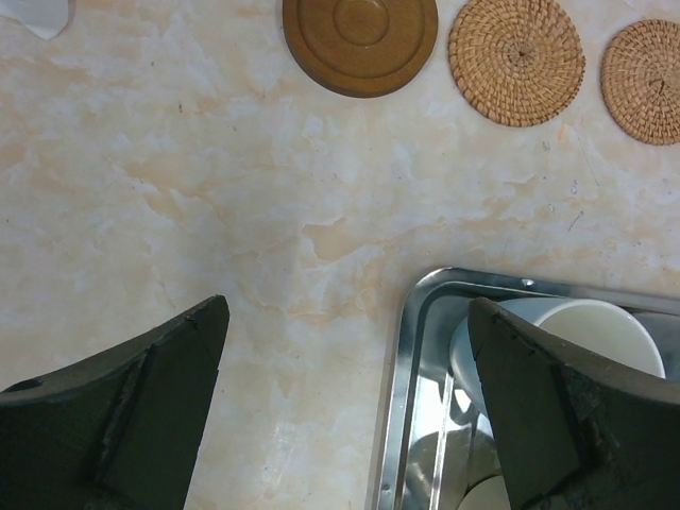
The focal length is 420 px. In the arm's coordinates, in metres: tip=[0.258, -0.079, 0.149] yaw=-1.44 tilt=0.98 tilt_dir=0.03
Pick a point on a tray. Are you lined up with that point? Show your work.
Tray: pixel (438, 448)
Spot straight below the gripper: (322, 304)
Error right in the image ≈ 0.082 m
Error up in the image ≈ -0.100 m
Image right, in the arm's axes = (cos(yaw), sin(yaw)) = (cos(-1.44), sin(-1.44)) = (0.130, -0.991)
Image up, in the arm's axes = (-sin(yaw), cos(yaw)) = (0.991, 0.130)
Move = error right * image right + error up * image up = 0.082 * (0.130, -0.991) + (-0.100) * (0.991, 0.130) = (-0.088, -0.094) m
New position = tip + move = (0.258, -0.079) + (-0.088, -0.094) = (0.170, -0.173) m
Distance to move = sqrt((-0.088)^2 + (-0.094)^2) = 0.129 m
Lined up (within 0.02 m)? 0.129 >= 0.02, so no
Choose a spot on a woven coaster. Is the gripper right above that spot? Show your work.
Woven coaster: pixel (515, 52)
Spot straight below the gripper: (322, 304)
Error right in the image ≈ 0.142 m
Error up in the image ≈ 0.184 m
Image right, in the arm's axes = (cos(yaw), sin(yaw)) = (cos(-1.44), sin(-1.44)) = (0.130, -0.991)
Image up, in the arm's axes = (-sin(yaw), cos(yaw)) = (0.991, 0.130)
Move = error right * image right + error up * image up = 0.142 * (0.130, -0.991) + 0.184 * (0.991, 0.130) = (0.201, -0.117) m
New position = tip + move = (0.258, -0.079) + (0.201, -0.117) = (0.459, -0.196) m
Distance to move = sqrt(0.201^2 + (-0.117)^2) = 0.233 m
Lined up (within 0.02 m)? 0.233 >= 0.02, so no
